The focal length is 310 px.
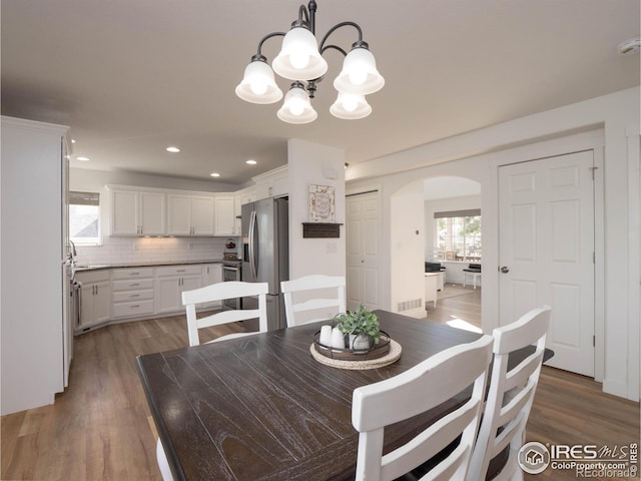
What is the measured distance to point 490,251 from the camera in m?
3.50

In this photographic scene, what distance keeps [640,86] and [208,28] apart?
3.21 m

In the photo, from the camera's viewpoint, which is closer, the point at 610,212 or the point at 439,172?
the point at 610,212

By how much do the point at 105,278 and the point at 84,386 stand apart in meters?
2.25

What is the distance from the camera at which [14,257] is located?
7.43 feet

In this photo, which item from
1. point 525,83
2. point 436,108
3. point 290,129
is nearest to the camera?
point 525,83

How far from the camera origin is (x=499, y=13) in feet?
5.31

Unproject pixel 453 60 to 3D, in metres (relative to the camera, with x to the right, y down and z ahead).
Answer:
(0.89, -1.21, 2.05)

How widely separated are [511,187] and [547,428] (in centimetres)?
230

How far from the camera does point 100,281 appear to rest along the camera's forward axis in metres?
4.38

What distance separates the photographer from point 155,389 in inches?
40.1

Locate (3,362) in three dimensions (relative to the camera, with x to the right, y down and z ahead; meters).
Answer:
(-2.33, 0.90, 2.25)

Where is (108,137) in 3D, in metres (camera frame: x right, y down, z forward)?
(-2.42, -1.17, 3.49)

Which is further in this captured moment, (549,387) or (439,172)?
(439,172)

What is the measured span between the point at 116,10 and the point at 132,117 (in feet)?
5.09

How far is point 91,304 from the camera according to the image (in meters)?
4.20

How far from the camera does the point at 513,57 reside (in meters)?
2.01

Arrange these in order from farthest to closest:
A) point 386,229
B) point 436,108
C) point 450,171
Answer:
point 386,229 → point 450,171 → point 436,108

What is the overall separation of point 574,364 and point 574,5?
9.69 ft

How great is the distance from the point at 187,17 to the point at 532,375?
2.32 m

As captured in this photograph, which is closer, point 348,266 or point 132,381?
point 132,381

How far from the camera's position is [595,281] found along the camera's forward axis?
9.10 feet

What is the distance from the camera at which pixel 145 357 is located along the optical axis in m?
1.29
